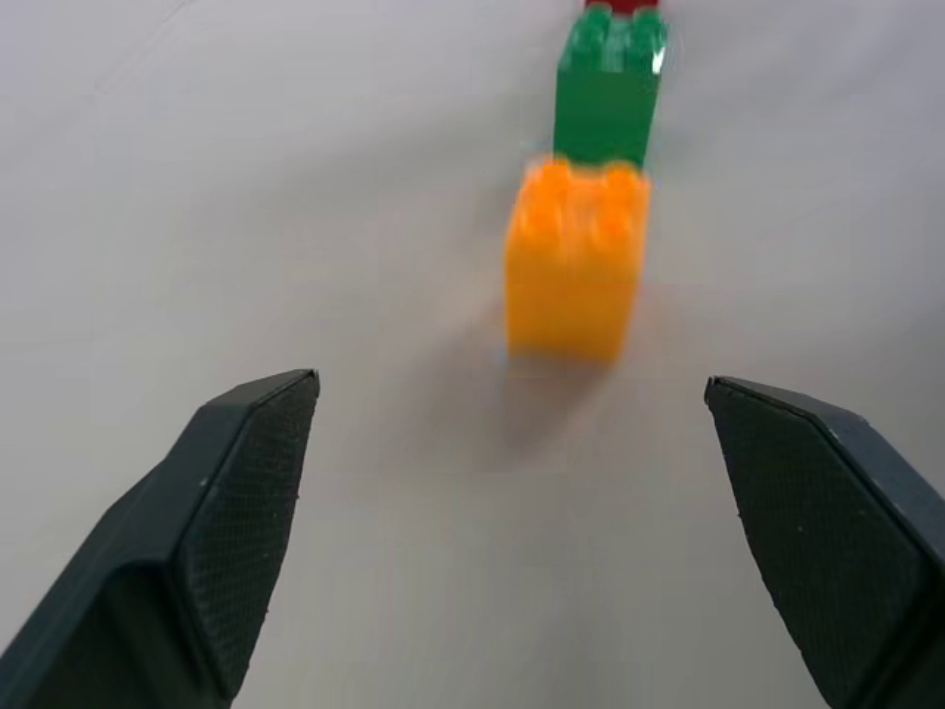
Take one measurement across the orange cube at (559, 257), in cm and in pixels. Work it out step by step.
Real span ≈ 3.5 cm
Edge pixels: (505, 253), (643, 265)
Span in pixels = √((643 − 505)² + (265 − 253)²) = 139 px
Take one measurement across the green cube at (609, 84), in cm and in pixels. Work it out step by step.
Real span ≈ 3.4 cm
Edge pixels: (558, 76), (657, 93)
Span in pixels = √((657 − 558)² + (93 − 76)²) = 100 px
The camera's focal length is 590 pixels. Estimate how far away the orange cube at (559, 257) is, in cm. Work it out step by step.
Distance from the camera = focal length × real span / span in pixels = 590 × 3.5 / 139 = 14.9 cm
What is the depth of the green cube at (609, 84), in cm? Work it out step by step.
Distance from the camera = focal length × real span / span in pixels = 590 × 3.4 / 100 = 20.1 cm
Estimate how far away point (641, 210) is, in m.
0.155
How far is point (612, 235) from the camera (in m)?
0.146
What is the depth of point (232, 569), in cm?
6.6
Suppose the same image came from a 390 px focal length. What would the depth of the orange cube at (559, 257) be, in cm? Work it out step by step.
Distance from the camera = focal length × real span / span in pixels = 390 × 3.5 / 139 = 9.8 cm
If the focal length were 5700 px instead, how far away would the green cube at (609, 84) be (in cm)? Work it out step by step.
Distance from the camera = focal length × real span / span in pixels = 5700 × 3.4 / 100 = 193.8 cm
